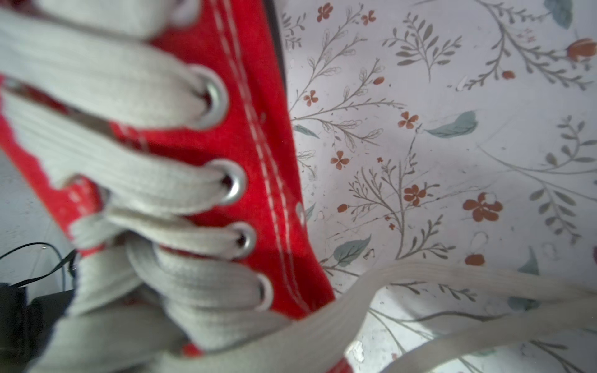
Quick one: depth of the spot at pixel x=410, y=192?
143 mm
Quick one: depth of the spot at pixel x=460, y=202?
130 mm
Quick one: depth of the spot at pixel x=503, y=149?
124 mm
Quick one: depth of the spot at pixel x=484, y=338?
116 mm
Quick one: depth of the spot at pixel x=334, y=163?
172 mm
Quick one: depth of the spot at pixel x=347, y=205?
162 mm
